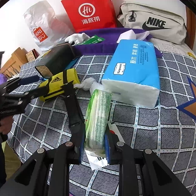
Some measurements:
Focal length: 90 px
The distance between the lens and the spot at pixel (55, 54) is 0.233 meters.
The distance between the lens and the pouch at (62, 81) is 0.199 meters.
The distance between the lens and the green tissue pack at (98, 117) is 0.110 meters.
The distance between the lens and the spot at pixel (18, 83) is 0.166 meters.
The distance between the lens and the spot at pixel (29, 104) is 0.224 meters.
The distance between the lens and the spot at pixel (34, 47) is 0.664 meters.
